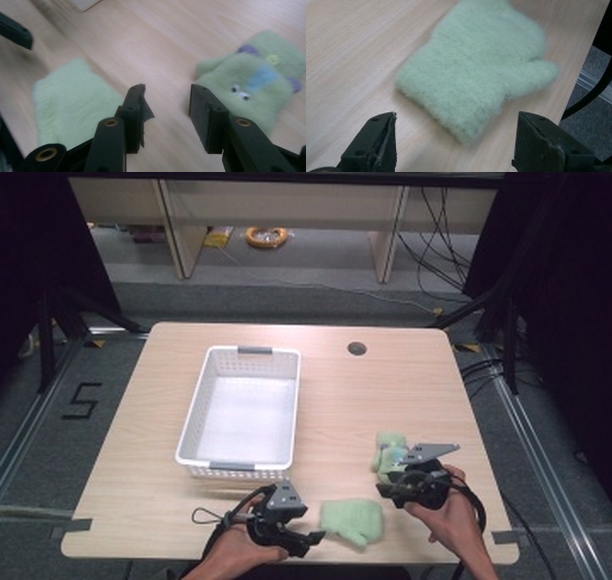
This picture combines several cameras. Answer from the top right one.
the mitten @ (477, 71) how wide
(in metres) 0.065m
